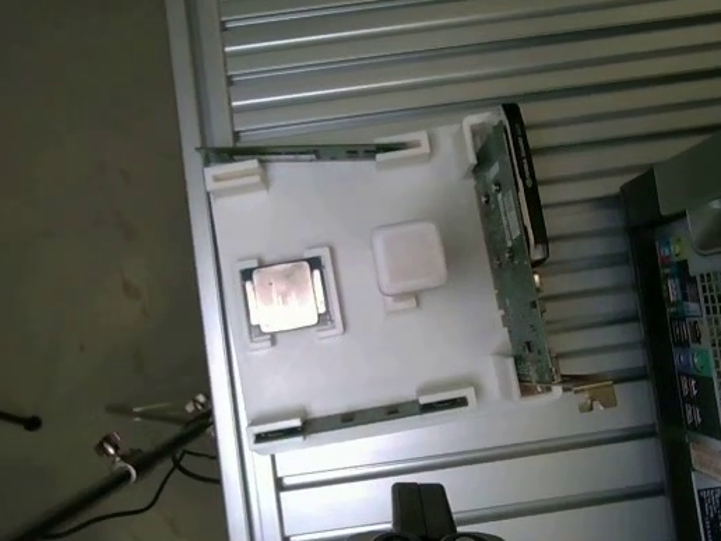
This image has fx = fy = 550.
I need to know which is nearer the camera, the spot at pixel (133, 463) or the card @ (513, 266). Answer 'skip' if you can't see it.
the card @ (513, 266)

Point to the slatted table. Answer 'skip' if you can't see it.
(433, 34)

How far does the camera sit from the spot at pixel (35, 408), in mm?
about 1251 mm

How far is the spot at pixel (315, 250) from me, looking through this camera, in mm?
about 362 mm

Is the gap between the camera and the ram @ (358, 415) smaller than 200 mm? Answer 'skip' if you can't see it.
no

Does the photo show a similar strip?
yes

